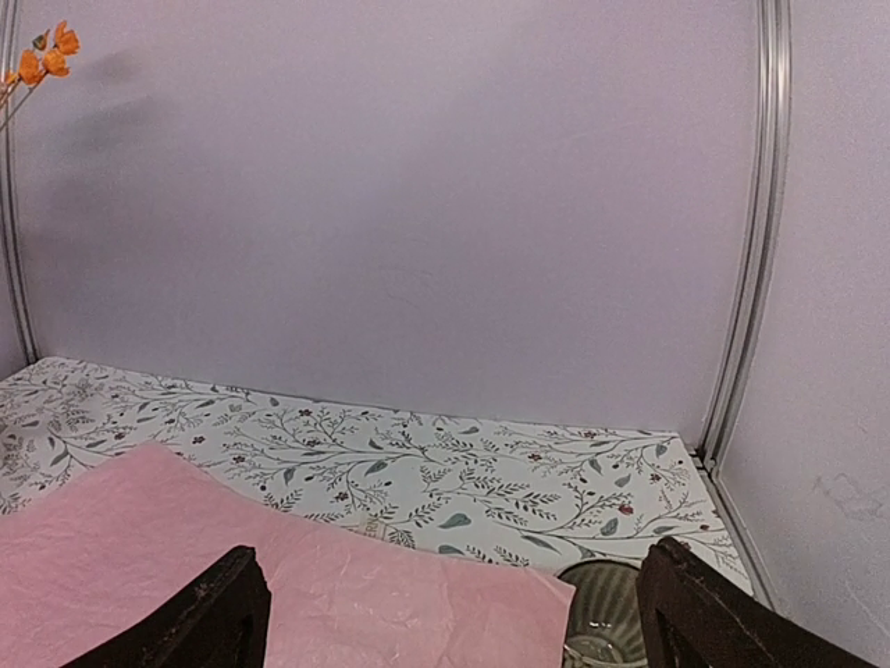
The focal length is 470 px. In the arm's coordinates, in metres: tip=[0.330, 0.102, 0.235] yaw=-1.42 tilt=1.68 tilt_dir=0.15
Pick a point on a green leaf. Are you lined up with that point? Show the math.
Green leaf: pixel (459, 521)
Where the gripper would land if lowered straight down: below the picture
Gap right in the picture ≈ 0.016 m
Gap up in the picture ≈ 0.270 m
Picture right, in the arm's axes = (cos(yaw), sin(yaw)) = (cos(-1.42), sin(-1.42)) = (0.150, -0.989)
Picture up, in the arm's axes = (-sin(yaw), cos(yaw)) = (0.989, 0.150)
Move = gap right * picture right + gap up * picture up = 0.016 * (0.150, -0.989) + 0.270 * (0.989, 0.150) = (0.269, 0.025) m
Goal = tip + move = (0.330, 0.102) + (0.269, 0.025) = (0.599, 0.127) m
Length of the move = sqrt(0.269^2 + 0.025^2) = 0.270 m
Lined up (within 0.02 m)? 0.270 >= 0.02, so no
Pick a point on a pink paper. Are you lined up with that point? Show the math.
Pink paper: pixel (116, 542)
Where the gripper would land if lowered straight down: below the picture
Gap right in the picture ≈ -0.304 m
Gap up in the picture ≈ 0.184 m
Picture right, in the arm's axes = (cos(yaw), sin(yaw)) = (cos(-1.42), sin(-1.42)) = (0.150, -0.989)
Picture up, in the arm's axes = (-sin(yaw), cos(yaw)) = (0.989, 0.150)
Move = gap right * picture right + gap up * picture up = -0.304 * (0.150, -0.989) + 0.184 * (0.989, 0.150) = (0.136, 0.328) m
Goal = tip + move = (0.330, 0.102) + (0.136, 0.328) = (0.466, 0.430) m
Length of the move = sqrt(0.136^2 + 0.328^2) = 0.355 m
Lined up (within 0.02 m)? 0.355 >= 0.02, so no
